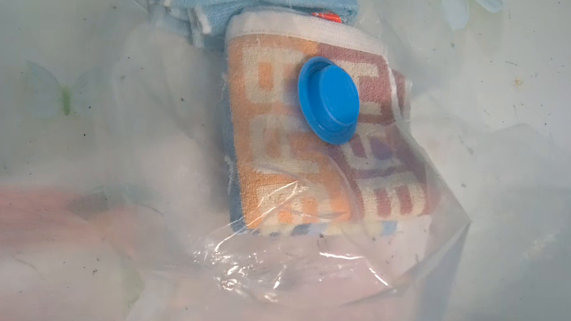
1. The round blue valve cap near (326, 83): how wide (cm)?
3.9 centimeters or so.
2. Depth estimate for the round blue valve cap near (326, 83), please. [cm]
It's 23.4 centimeters away.
